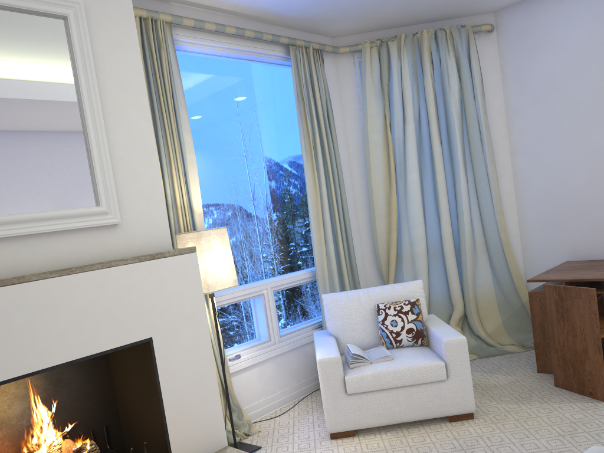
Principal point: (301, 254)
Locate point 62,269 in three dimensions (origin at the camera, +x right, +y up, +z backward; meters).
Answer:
(-0.91, -0.06, -1.99)

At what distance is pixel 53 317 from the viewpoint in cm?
196

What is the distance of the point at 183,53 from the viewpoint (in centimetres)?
309

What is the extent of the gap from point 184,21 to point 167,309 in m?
1.67

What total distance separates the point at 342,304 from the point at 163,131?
4.71 ft

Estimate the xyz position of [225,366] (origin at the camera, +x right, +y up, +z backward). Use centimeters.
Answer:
(-44, -65, -302)

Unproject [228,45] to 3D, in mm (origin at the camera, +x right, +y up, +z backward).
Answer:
(-453, 1289, -3224)

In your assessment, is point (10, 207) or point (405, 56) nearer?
point (10, 207)

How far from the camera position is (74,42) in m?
2.13

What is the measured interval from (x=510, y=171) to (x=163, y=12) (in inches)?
107

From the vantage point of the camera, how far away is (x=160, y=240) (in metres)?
2.40

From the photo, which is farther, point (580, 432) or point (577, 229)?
point (577, 229)

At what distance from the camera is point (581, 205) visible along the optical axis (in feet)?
12.1

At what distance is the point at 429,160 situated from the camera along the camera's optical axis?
3932 mm

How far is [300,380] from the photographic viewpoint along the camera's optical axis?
3.52m

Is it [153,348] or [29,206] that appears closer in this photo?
[29,206]

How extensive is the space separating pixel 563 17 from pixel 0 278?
12.4 ft

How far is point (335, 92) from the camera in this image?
12.9ft

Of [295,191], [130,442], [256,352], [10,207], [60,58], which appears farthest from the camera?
[295,191]

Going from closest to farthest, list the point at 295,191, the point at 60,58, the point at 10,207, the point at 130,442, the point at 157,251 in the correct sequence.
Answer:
1. the point at 10,207
2. the point at 60,58
3. the point at 157,251
4. the point at 130,442
5. the point at 295,191

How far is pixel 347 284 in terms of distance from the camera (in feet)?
12.3

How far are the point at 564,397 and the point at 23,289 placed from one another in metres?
2.74

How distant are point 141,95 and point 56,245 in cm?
79
